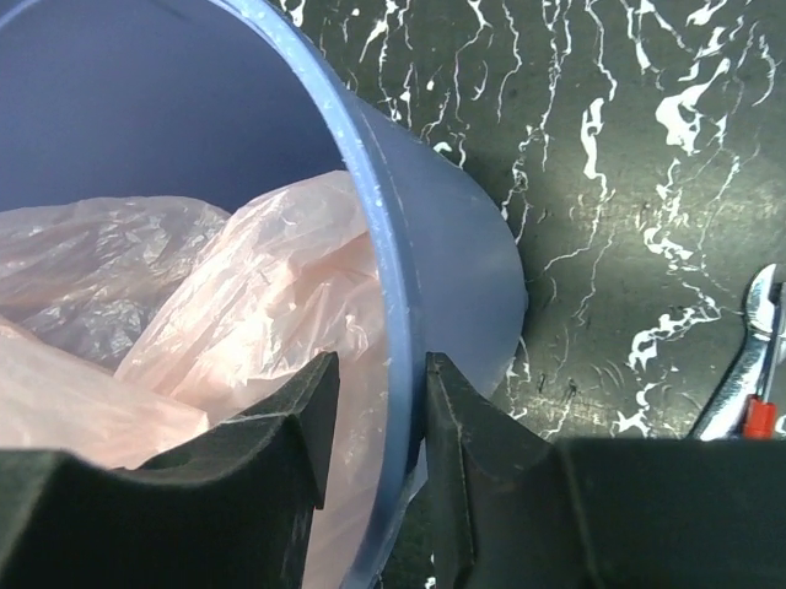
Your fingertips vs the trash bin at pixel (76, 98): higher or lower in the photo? Lower
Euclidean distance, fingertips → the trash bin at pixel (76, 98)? About 17.4 centimeters
